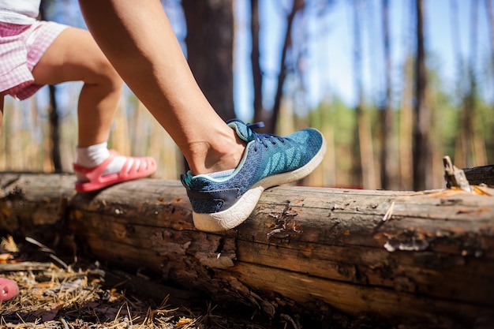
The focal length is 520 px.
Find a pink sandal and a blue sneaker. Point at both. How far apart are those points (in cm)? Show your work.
Pink sandal: at (114, 177), depth ≈ 110.1 cm
Blue sneaker: at (251, 174), depth ≈ 80.6 cm
Gap across the image ≈ 28.6 cm
Depth gap = 110.1 − 80.6 = 29.5 cm
Distance = √(gap across the image² + depth gap²) = √(28.6² + 29.5²) = 41.1 cm
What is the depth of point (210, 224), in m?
0.789
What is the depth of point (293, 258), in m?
0.776
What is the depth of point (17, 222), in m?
1.299
